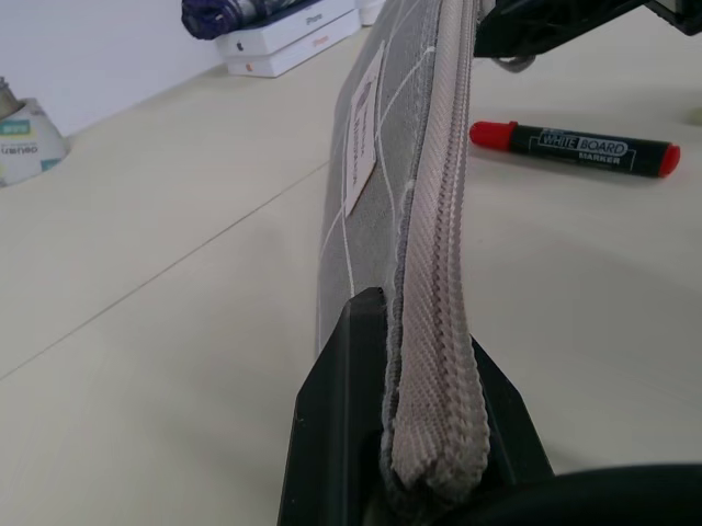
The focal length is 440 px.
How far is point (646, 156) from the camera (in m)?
0.23
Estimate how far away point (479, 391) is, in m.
0.06
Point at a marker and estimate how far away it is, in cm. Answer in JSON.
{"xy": [654, 159], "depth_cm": 22.5}
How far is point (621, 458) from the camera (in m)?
0.13
